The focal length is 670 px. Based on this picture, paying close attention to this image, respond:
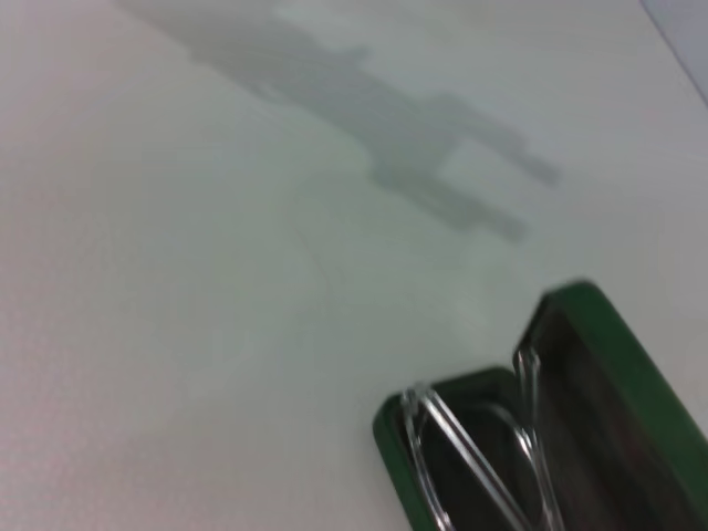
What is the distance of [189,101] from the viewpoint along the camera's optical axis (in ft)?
1.12

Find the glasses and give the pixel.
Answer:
(439, 446)

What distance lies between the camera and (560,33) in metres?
0.51

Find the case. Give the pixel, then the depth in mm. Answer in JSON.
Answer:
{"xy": [623, 372], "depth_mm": 210}

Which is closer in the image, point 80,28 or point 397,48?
point 80,28

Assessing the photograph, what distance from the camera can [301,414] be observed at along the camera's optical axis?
251 mm

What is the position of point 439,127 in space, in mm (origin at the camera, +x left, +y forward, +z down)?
(-46, 392, -81)

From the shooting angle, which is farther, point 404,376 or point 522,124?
point 522,124

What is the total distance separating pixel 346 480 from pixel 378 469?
1.3 cm

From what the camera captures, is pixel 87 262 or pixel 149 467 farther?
pixel 87 262

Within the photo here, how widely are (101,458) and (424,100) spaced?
275 millimetres

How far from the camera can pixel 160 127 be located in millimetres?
323

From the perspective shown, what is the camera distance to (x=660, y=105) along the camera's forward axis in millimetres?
485

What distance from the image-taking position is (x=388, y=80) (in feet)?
1.34

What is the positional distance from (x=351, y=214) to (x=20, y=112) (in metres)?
0.16

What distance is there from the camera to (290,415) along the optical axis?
24.9 centimetres

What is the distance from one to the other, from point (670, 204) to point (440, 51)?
0.574 ft

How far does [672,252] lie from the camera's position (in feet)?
1.25

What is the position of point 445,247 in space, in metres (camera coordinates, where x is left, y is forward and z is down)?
(-0.041, 0.330, -0.010)
